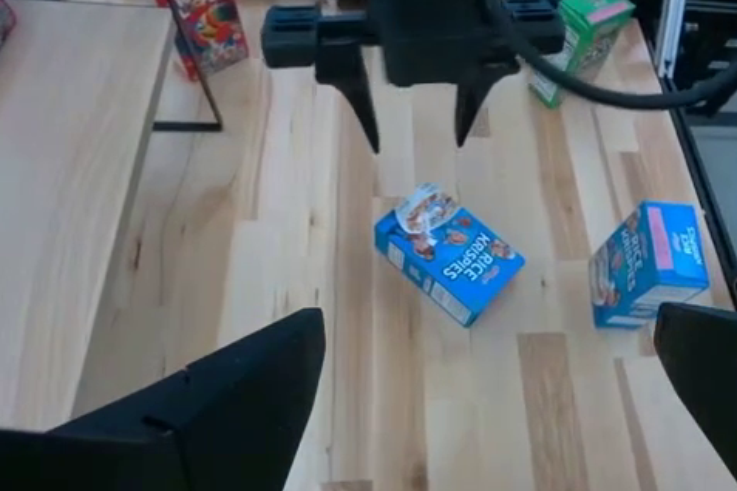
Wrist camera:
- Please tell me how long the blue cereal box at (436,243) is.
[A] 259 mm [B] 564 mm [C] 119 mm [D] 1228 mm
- C
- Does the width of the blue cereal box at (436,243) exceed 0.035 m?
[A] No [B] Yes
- B
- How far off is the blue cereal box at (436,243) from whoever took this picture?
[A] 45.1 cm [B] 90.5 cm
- A
